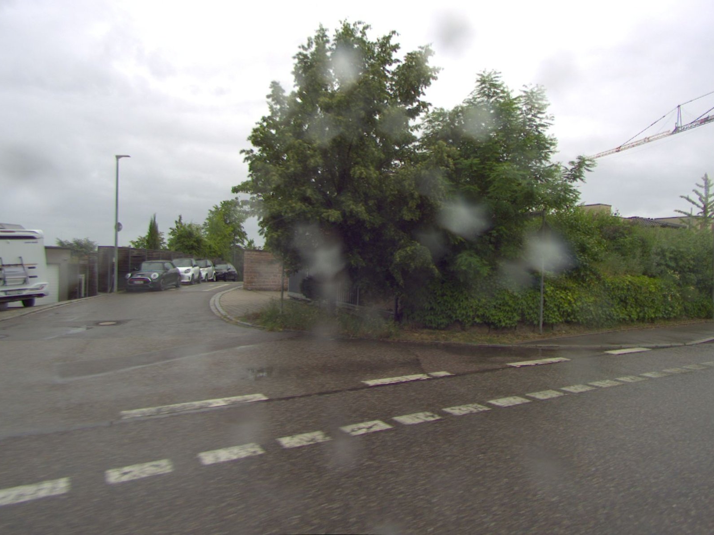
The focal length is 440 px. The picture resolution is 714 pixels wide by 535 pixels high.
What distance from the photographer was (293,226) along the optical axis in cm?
985

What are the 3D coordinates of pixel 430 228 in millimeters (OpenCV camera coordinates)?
(1682, -848, 10179)

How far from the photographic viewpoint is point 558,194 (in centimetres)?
1013

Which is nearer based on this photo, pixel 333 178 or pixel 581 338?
pixel 333 178

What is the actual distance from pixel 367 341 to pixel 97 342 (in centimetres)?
543

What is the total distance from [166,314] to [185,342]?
4557 millimetres

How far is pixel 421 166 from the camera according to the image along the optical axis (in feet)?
28.7

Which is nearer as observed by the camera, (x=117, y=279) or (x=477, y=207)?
(x=477, y=207)

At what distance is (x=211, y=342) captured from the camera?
7927 mm

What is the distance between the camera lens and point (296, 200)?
28.4 feet

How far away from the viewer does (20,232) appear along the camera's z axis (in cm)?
1533

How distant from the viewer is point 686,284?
14.8 m

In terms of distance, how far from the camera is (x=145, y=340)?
25.9 feet

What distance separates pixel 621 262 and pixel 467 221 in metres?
6.13

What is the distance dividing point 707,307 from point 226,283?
1948cm

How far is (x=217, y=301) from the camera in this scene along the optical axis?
47.6 ft

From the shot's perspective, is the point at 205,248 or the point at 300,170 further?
the point at 205,248

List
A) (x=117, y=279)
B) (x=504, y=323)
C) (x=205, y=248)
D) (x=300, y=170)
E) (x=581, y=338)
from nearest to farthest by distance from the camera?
(x=300, y=170) → (x=504, y=323) → (x=581, y=338) → (x=117, y=279) → (x=205, y=248)

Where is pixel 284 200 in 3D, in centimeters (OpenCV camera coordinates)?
(-175, -155, 1044)

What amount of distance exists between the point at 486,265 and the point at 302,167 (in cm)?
490

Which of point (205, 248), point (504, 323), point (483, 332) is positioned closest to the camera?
point (483, 332)

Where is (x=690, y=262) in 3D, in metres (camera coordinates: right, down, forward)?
(11.08, -0.17, 15.25)

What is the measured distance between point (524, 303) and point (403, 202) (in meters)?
3.99
